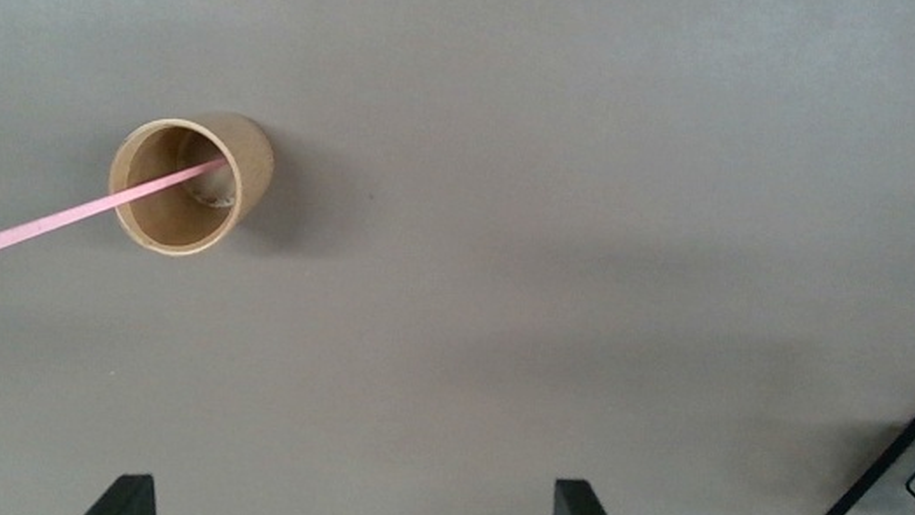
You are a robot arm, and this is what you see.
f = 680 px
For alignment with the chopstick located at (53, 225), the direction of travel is left.
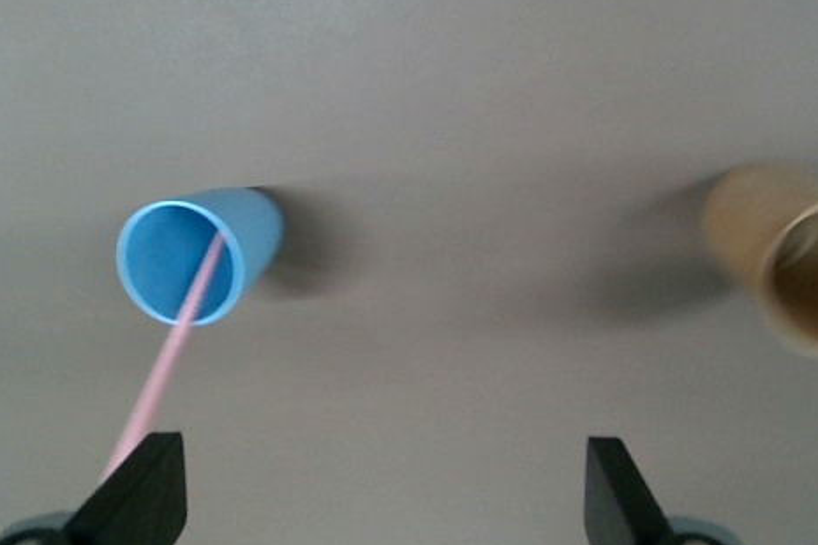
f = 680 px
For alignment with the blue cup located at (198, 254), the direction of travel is left.
